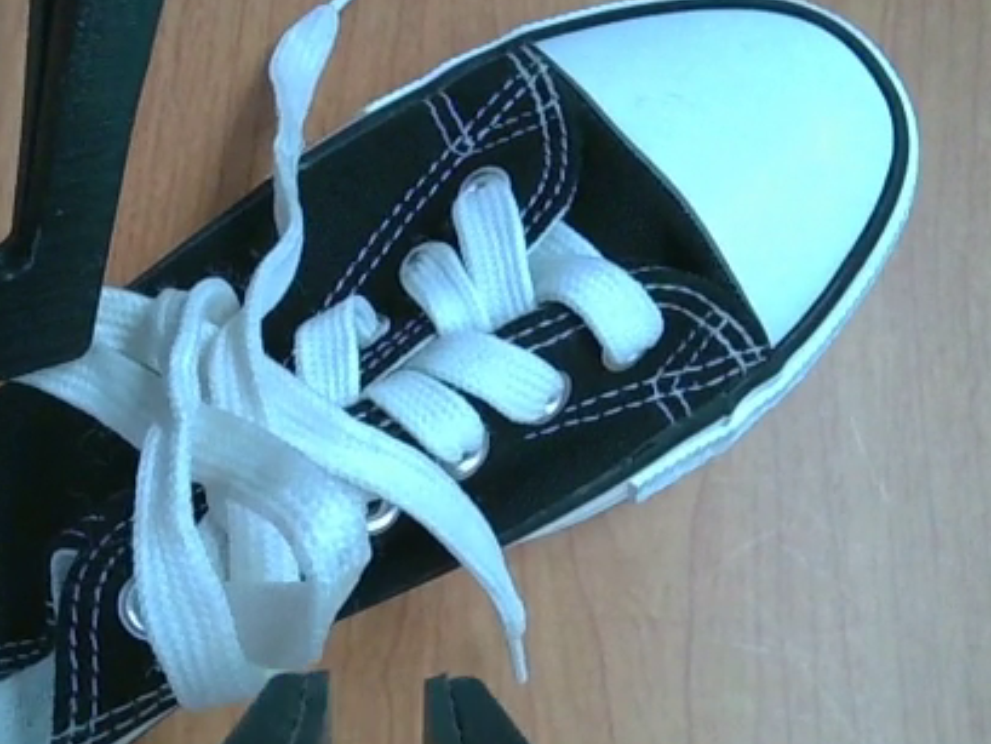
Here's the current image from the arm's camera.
Prompt: To set a block down between the shoe at <490, 313> and the toe cap at <759, 110> in the image, which side of the shoe at <490, 313> should it go on, right or left?
Response: Right.

Prompt: Would taping a card over the right half of the image leave the toe cap at <759, 110> mostly uncovered?
Response: No.

